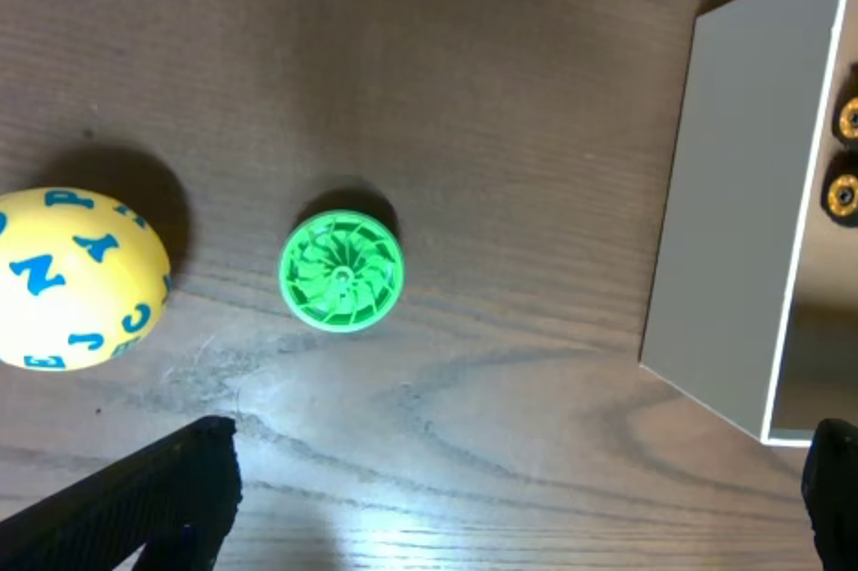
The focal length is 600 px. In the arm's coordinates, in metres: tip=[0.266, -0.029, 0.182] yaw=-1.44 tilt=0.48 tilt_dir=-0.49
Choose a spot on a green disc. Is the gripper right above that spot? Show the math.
Green disc: pixel (338, 270)
Going straight down, the gripper lands at: (397, 292)
Error right in the image: about -0.024 m
Error up in the image: about 0.010 m
Image right, in the arm's axes = (cos(yaw), sin(yaw)) = (cos(-1.44), sin(-1.44)) = (0.130, -0.991)
Image up, in the arm's axes = (-sin(yaw), cos(yaw)) = (0.991, 0.130)
Move = error right * image right + error up * image up = -0.024 * (0.130, -0.991) + 0.010 * (0.991, 0.130) = (0.007, 0.025) m
Goal = tip + move = (0.266, -0.029) + (0.007, 0.025) = (0.273, -0.004) m
Length of the move = sqrt(0.007^2 + 0.025^2) = 0.026 m
Lined up (within 0.02 m)? 0.026 >= 0.02, so no
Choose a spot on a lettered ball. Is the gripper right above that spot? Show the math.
Lettered ball: pixel (54, 265)
Going straight down, the gripper lands at: (397, 292)
Error right in the image: about -0.113 m
Error up in the image: about 0.019 m
Image right, in the arm's axes = (cos(yaw), sin(yaw)) = (cos(-1.44), sin(-1.44)) = (0.130, -0.991)
Image up, in the arm's axes = (-sin(yaw), cos(yaw)) = (0.991, 0.130)
Move = error right * image right + error up * image up = -0.113 * (0.130, -0.991) + 0.019 * (0.991, 0.130) = (0.004, 0.114) m
Goal = tip + move = (0.266, -0.029) + (0.004, 0.114) = (0.270, 0.085) m
Length of the move = sqrt(0.004^2 + 0.114^2) = 0.114 m
Lined up (within 0.02 m)? 0.114 >= 0.02, so no
